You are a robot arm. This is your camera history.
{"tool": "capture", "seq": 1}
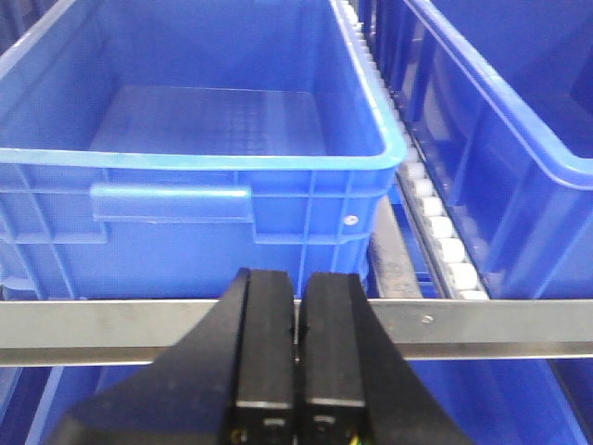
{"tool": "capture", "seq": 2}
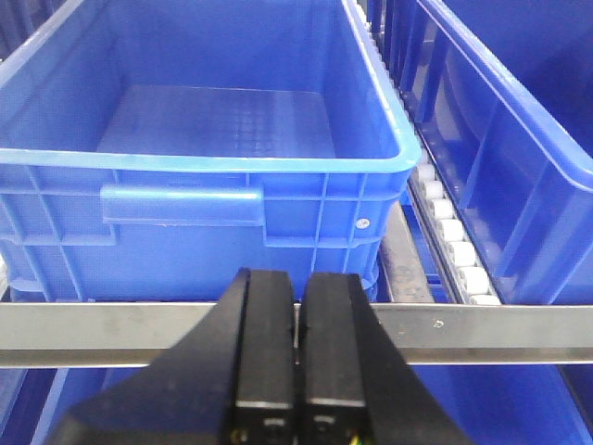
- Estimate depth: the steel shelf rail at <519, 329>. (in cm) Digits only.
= 42.3
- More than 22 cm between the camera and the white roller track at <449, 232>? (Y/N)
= Y
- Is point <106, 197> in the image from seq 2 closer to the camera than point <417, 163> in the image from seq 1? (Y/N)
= Y
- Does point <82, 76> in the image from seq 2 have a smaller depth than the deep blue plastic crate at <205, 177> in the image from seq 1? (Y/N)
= N
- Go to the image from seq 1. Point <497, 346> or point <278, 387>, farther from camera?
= point <497, 346>
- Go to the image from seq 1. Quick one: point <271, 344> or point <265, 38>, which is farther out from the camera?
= point <265, 38>
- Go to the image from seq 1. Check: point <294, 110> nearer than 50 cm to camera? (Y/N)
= N
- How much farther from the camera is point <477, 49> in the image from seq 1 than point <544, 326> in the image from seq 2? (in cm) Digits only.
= 31.2
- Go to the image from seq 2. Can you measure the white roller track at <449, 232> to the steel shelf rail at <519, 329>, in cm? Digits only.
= 12.1
